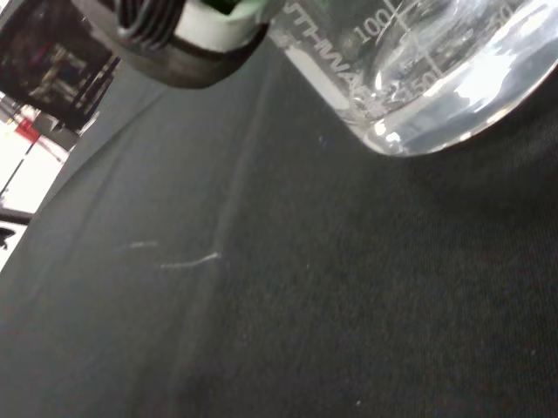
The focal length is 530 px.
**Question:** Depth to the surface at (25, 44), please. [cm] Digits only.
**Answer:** 194.2

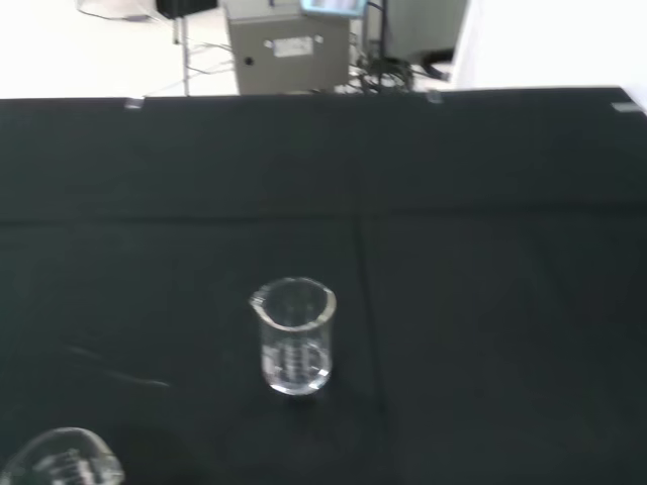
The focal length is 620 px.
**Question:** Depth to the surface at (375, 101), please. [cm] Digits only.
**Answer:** 103.2

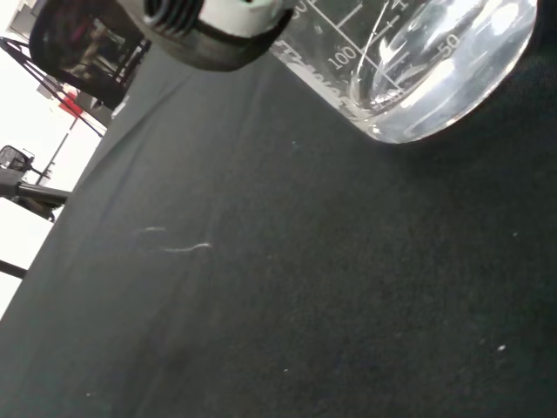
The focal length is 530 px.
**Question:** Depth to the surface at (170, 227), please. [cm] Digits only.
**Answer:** 31.3

